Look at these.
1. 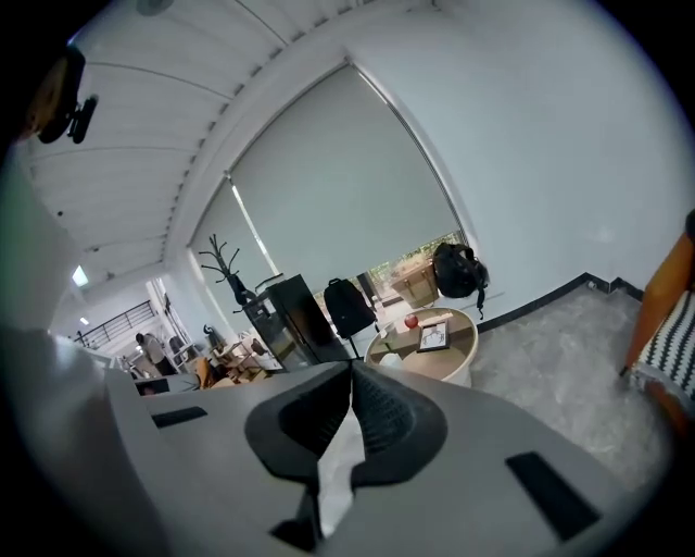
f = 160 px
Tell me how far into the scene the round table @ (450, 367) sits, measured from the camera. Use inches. Depth: 22.4 inches.
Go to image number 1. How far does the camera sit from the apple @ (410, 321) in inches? 35.7 inches, roughly.
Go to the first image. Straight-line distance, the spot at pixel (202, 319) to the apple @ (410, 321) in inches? Looks like 142.8 inches.
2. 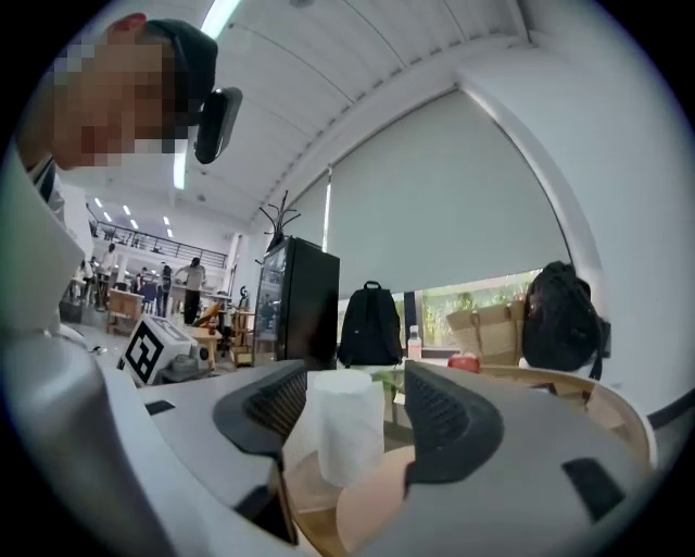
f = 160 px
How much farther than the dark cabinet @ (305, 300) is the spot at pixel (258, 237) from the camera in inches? It's 95.9 inches farther away.
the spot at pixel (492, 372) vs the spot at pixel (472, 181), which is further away It would be the spot at pixel (472, 181).
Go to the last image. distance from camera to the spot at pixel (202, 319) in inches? Approximately 68.3 inches.
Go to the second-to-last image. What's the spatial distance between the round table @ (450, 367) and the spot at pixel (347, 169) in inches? 58.5 inches or so.
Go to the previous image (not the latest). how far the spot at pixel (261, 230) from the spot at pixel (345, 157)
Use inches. I'd say 46.1 inches.
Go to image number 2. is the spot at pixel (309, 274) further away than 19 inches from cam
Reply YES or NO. YES.
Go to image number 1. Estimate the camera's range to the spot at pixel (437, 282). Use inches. It's about 43.4 inches away.
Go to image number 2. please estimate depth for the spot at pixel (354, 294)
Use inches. Somewhere near 42.3 inches.
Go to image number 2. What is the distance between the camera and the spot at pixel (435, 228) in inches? Depth: 36.8 inches.
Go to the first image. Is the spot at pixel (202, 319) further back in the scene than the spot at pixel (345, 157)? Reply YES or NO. YES.
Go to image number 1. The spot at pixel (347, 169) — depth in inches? Roughly 47.8 inches.
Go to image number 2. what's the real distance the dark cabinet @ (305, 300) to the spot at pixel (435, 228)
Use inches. That's roughly 35.3 inches.
